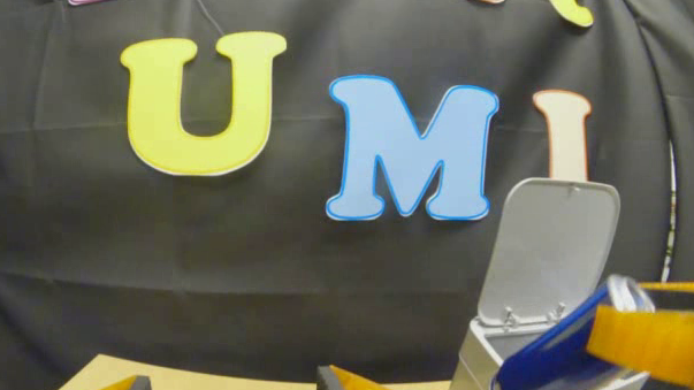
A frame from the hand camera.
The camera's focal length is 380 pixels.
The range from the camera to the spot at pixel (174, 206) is 719 millimeters.
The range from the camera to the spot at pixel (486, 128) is 821 millimeters.
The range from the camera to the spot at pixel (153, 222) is 712 millimeters.
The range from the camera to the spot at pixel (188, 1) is 698 millimeters.
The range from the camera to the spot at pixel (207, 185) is 731 millimeters.
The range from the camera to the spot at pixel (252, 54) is 723 millimeters.
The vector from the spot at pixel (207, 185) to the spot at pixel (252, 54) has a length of 340 millimeters.
